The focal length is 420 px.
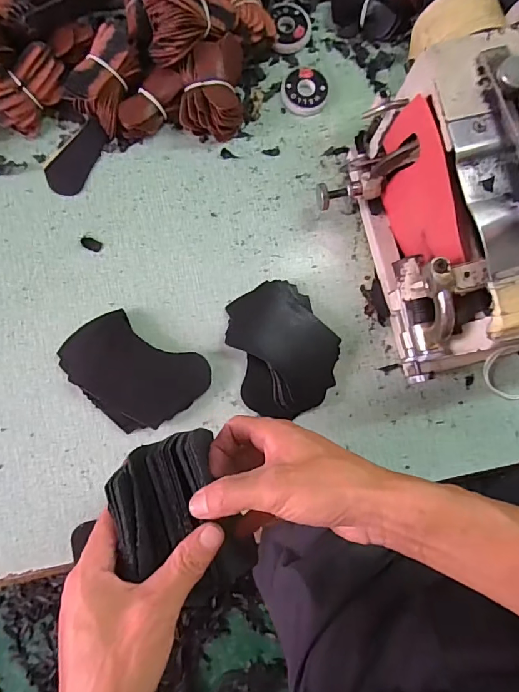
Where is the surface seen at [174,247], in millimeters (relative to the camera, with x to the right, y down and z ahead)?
(-84, -98, 421)

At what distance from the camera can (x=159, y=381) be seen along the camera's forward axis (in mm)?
395

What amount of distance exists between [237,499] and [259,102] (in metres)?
0.39

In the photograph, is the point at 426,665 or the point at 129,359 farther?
the point at 129,359

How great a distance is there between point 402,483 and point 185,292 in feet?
0.87

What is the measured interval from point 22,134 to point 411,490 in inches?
18.41

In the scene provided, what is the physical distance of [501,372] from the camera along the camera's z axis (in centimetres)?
42.6

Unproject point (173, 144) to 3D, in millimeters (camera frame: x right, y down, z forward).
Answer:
(-87, -203, 429)

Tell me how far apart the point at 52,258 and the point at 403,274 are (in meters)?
0.33

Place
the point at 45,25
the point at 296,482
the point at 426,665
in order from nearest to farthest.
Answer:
1. the point at 296,482
2. the point at 426,665
3. the point at 45,25

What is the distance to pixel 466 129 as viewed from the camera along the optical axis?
0.30 m

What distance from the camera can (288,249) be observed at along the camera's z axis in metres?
0.43

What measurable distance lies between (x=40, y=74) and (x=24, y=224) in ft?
0.45

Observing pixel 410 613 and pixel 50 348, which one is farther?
pixel 50 348

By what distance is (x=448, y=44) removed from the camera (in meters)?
0.30

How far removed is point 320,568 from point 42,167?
0.47 m

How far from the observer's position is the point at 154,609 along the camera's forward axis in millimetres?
241

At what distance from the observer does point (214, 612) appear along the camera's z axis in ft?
3.51

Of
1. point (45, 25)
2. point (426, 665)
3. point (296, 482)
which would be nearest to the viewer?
point (296, 482)

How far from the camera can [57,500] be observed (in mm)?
389

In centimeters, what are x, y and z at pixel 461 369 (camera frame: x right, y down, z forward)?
(20.2, 2.3, 42.5)

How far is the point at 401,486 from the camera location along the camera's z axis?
0.25m

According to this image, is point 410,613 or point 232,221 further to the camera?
point 232,221
